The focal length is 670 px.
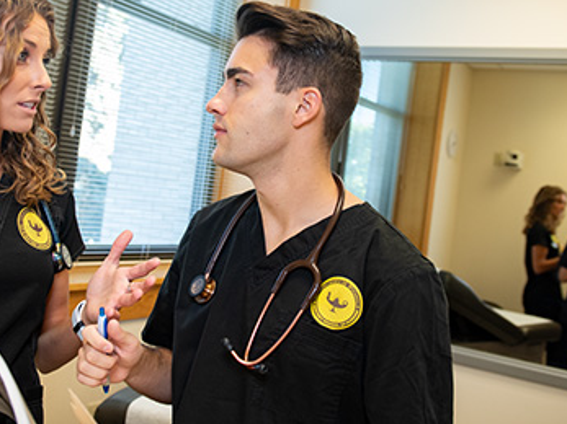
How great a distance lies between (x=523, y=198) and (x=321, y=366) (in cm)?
249

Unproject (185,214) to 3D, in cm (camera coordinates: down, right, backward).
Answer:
(1, -51, -343)

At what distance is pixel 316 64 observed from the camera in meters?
1.38

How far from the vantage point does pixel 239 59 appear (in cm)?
139

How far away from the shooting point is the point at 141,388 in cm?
136

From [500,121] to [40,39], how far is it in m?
2.63

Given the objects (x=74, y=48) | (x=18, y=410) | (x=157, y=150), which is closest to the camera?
(x=18, y=410)

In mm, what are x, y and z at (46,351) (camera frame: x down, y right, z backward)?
(306, -520, -1447)

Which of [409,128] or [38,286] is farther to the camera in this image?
[409,128]

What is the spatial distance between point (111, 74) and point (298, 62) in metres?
1.69

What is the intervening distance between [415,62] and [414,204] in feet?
2.49

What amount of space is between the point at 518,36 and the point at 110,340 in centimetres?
267

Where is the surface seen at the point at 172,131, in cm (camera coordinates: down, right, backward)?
(-40, -55, -325)

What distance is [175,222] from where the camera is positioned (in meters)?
3.37

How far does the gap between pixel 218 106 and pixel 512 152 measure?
245 centimetres

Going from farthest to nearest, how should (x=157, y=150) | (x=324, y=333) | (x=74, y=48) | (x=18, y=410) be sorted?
(x=157, y=150)
(x=74, y=48)
(x=324, y=333)
(x=18, y=410)

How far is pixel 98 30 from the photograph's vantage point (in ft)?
9.03

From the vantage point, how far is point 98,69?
278 cm

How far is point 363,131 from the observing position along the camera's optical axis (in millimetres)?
3749

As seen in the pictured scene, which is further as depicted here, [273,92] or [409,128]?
[409,128]

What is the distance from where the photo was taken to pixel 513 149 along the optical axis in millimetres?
3445

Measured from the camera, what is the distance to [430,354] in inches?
44.9

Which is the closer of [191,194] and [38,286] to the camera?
[38,286]
